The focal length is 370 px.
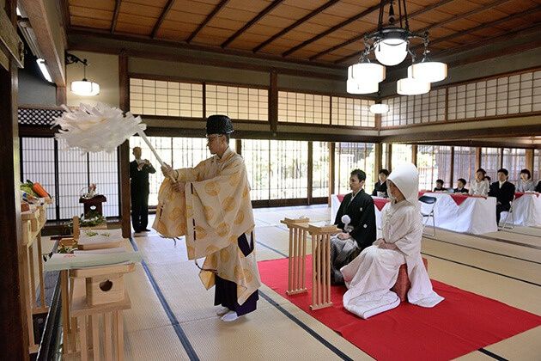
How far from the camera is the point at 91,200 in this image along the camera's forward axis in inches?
176

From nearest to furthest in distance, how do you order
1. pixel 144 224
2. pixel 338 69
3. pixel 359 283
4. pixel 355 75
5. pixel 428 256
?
1. pixel 359 283
2. pixel 355 75
3. pixel 428 256
4. pixel 144 224
5. pixel 338 69

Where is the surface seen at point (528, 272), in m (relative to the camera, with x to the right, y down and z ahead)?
(3.04, 1.08, 4.32)

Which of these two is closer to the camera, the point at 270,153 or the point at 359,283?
the point at 359,283

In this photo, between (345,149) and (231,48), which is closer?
(231,48)

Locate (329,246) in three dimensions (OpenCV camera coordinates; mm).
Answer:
(531, 593, 3307)

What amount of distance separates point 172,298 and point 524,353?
9.30 ft

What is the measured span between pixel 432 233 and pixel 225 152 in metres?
5.35

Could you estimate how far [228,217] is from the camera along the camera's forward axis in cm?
265

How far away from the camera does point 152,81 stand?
7.64m

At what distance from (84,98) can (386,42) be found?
546 cm

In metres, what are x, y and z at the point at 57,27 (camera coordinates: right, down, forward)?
(-2.68, -1.91, 4.60)

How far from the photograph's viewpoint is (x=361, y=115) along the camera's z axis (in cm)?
1042

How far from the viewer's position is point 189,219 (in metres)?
2.59

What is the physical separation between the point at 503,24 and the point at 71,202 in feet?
27.9

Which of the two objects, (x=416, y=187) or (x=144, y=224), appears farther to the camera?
(x=144, y=224)

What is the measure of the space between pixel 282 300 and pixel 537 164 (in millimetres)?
13645

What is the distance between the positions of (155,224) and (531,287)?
12.4 feet

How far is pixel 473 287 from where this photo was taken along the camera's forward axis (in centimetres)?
380

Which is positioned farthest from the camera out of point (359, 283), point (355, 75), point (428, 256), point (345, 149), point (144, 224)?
point (345, 149)

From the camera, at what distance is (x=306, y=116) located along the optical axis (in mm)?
9641

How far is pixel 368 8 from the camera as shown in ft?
19.0

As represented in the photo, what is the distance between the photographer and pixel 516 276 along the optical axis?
4.17 meters
